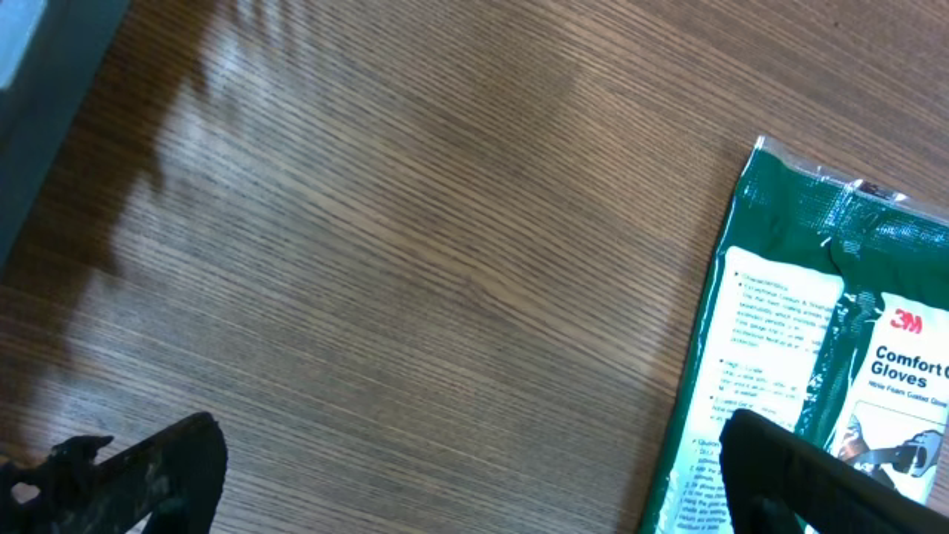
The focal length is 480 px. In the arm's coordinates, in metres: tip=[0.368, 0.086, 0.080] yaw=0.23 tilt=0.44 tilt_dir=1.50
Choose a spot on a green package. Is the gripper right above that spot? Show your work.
Green package: pixel (822, 331)
Spot straight below the gripper: (440, 344)
Offset right in the image ≈ 0.161 m
Offset up in the image ≈ 0.004 m
Image right, in the arm's axes = (cos(yaw), sin(yaw)) = (cos(0.23), sin(0.23)) = (0.974, 0.228)
Image up, in the arm's axes = (-sin(yaw), cos(yaw)) = (-0.228, 0.974)
Move = offset right * image right + offset up * image up = 0.161 * (0.974, 0.228) + 0.004 * (-0.228, 0.974) = (0.156, 0.041) m
Goal = tip + move = (0.368, 0.086) + (0.156, 0.041) = (0.524, 0.127) m
Distance to move = sqrt(0.156^2 + 0.041^2) = 0.161 m
Lined up (within 0.02 m)? 0.161 >= 0.02, so no
